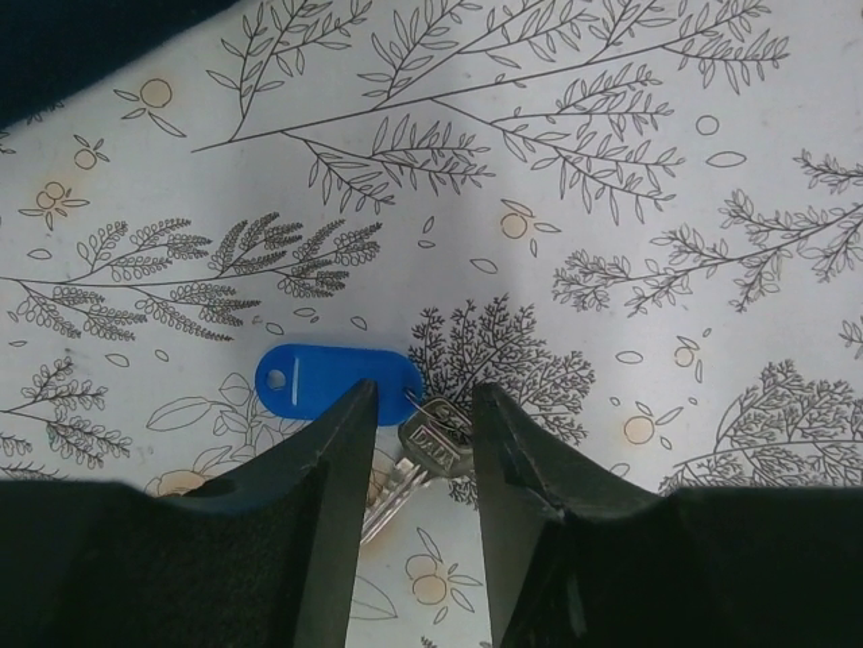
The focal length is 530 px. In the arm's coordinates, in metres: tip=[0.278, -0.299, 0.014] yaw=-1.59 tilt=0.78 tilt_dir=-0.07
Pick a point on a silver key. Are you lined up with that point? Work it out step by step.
Silver key: pixel (436, 435)
Where the gripper would land if lowered vertically: (421, 394)
Error right in the picture ≈ 0.004 m
Error up in the picture ≈ -0.013 m
Picture right, in the arm's axes = (cos(yaw), sin(yaw)) = (cos(-1.59), sin(-1.59)) = (-0.019, -1.000)
Picture up, in the arm's axes = (-sin(yaw), cos(yaw)) = (1.000, -0.019)
Move = error right × picture right + error up × picture up = 0.004 × (-0.019, -1.000) + (-0.013) × (1.000, -0.019) = (-0.013, -0.004) m
Target = tip + move = (0.278, -0.299) + (-0.013, -0.004) = (0.265, -0.303) m
Length of the move = √((-0.013)² + (-0.004)²) = 0.014 m
Lined up (within 0.02 m)? 0.014 < 0.02, so yes
